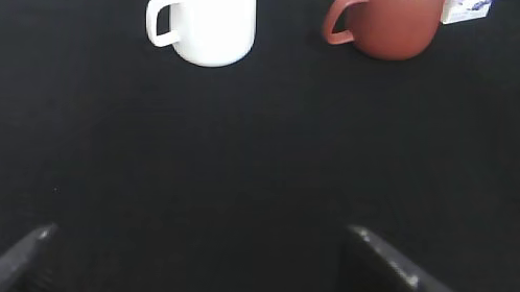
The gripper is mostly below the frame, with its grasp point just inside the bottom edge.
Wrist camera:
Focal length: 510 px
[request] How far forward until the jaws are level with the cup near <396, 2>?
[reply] 38.8 cm.
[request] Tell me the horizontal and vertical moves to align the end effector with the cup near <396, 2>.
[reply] 18.8 cm right; 1.2 cm up.
